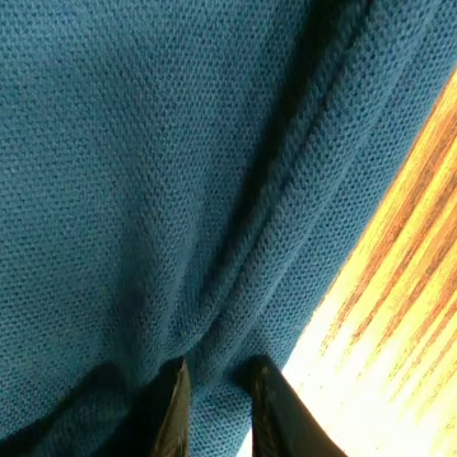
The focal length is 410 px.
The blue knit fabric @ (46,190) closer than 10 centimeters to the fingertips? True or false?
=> True
